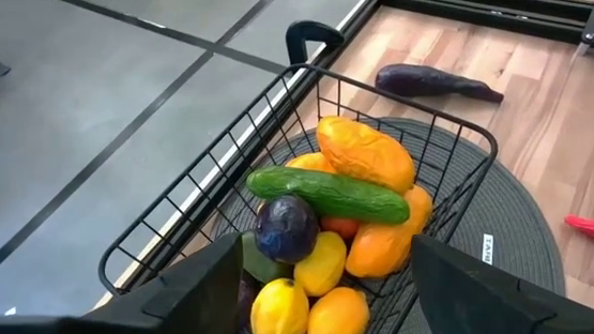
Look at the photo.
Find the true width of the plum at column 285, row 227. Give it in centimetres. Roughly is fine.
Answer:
5 cm
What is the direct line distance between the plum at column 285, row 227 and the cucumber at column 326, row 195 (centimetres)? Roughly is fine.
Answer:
5 cm
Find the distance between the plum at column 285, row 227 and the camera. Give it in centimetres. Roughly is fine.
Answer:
30 cm
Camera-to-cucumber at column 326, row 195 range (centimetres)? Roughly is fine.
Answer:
33 cm
